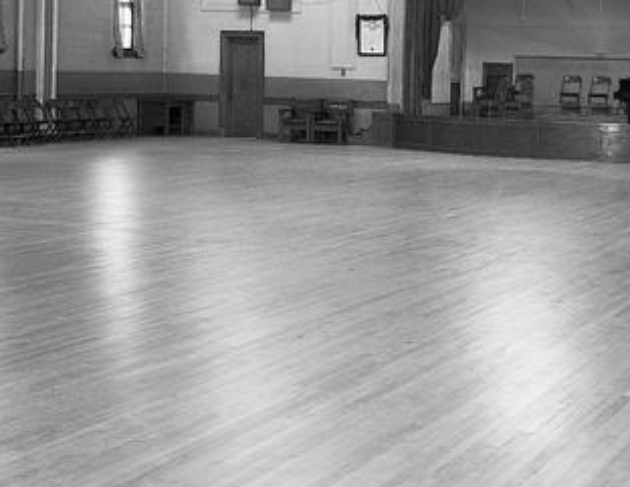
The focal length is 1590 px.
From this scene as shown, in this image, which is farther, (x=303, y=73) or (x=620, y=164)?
(x=303, y=73)

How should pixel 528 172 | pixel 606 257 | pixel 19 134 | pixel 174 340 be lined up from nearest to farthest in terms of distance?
1. pixel 174 340
2. pixel 606 257
3. pixel 528 172
4. pixel 19 134

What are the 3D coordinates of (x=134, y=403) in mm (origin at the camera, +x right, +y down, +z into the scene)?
(-611, 540, 5432)

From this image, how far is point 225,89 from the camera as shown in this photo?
2369 cm

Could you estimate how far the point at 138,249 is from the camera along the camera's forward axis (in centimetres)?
964

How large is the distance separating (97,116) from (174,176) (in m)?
7.22

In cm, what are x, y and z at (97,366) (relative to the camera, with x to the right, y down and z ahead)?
(-82, 47, 607)

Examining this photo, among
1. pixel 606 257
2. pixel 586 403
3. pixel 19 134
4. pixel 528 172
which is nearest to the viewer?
pixel 586 403

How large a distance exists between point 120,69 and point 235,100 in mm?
1741

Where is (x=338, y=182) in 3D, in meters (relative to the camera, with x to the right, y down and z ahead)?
(0.22, -0.57, 15.04)

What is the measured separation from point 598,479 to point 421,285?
12.7ft

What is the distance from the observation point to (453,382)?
5828 mm

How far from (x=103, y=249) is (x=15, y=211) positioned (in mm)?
2417

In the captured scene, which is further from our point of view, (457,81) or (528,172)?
(457,81)

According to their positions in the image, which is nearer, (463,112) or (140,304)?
(140,304)

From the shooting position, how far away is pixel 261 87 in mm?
23348

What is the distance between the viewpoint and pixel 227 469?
454cm

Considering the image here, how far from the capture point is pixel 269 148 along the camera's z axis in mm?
20611

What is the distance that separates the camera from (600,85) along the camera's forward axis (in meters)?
23.2

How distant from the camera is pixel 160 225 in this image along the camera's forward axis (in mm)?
11032

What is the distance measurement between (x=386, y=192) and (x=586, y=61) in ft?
34.4

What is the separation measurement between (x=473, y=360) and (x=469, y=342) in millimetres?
402

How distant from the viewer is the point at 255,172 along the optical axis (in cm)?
1622
